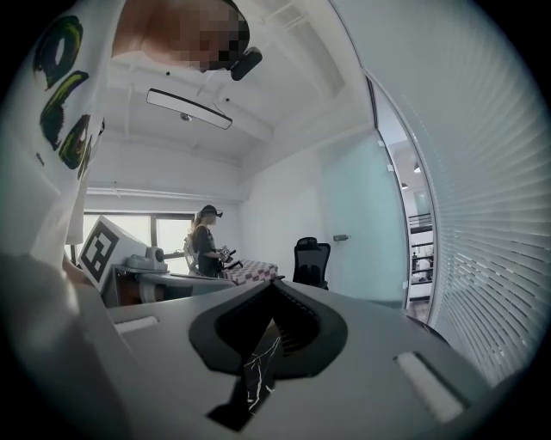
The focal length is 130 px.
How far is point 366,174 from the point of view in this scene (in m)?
1.462

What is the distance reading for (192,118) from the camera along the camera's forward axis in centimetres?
152.7

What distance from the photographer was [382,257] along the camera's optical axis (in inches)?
51.00

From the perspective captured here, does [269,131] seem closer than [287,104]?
No

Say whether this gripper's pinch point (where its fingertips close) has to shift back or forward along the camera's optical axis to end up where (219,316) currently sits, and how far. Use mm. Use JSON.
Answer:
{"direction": "back", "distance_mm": 57}

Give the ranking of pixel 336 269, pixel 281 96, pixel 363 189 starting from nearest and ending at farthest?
1. pixel 363 189
2. pixel 336 269
3. pixel 281 96

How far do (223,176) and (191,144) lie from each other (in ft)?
3.535

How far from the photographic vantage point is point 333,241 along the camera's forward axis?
173.8 cm

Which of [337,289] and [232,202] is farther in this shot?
[232,202]

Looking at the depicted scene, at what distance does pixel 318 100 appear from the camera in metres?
1.951

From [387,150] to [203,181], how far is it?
10.937ft

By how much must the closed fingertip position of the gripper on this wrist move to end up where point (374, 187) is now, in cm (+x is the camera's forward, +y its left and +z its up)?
(129.3, -128.4, 42.4)

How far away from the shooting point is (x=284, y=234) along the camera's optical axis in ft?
7.684

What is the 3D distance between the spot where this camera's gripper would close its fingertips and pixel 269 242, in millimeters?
2540

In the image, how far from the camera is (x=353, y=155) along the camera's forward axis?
1.566 meters

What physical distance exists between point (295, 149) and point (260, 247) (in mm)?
2145

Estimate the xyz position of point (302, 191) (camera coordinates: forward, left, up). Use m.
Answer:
(2.118, -0.471, 0.428)

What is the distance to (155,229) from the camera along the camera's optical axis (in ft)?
7.070

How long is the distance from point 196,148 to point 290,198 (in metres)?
2.491

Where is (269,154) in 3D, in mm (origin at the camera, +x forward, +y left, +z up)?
(2694, 104, 1384)

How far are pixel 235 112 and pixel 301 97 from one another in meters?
1.305

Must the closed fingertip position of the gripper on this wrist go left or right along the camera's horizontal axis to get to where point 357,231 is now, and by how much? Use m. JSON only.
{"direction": "right", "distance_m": 1.102}

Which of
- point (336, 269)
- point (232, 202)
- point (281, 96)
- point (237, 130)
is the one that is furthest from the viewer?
point (232, 202)

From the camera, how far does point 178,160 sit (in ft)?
7.321

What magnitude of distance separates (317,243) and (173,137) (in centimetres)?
340.9

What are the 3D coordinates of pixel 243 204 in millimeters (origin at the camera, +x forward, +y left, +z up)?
(3240, 803, 321)

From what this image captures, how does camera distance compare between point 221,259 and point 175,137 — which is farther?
point 175,137
